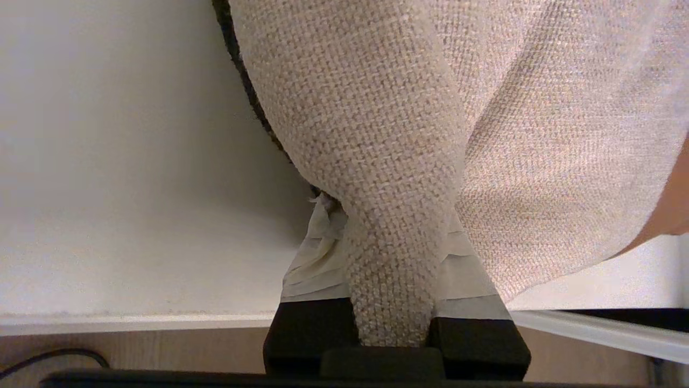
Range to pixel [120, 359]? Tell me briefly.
52.9 cm.
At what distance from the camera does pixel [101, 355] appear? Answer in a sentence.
It's roughly 51.7 cm from the lens.
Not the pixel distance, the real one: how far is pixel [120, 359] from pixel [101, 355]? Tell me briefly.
Roughly 2.6 cm.
